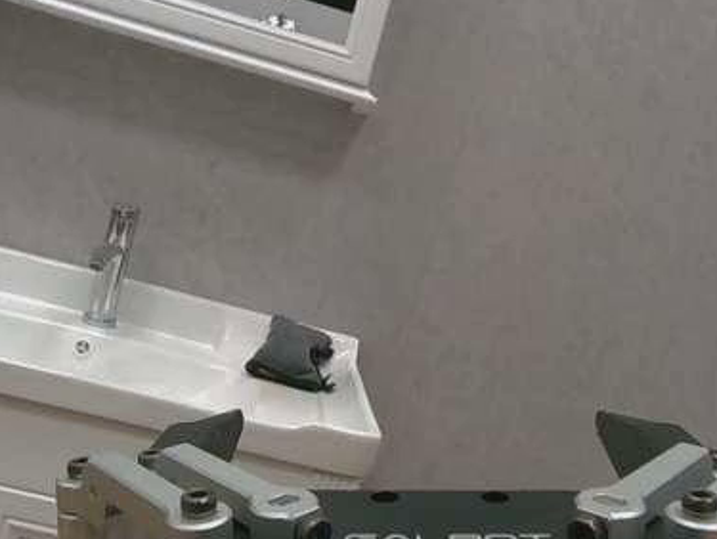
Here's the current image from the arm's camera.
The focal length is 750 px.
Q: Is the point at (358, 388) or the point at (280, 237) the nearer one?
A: point at (358, 388)
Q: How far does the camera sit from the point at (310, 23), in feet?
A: 3.7
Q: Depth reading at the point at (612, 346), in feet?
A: 4.2
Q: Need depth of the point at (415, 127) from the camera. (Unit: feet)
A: 4.0
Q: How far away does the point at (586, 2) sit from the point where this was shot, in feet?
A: 4.0
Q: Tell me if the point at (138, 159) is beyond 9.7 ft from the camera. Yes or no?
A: no
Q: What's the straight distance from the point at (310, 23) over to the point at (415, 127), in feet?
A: 0.8
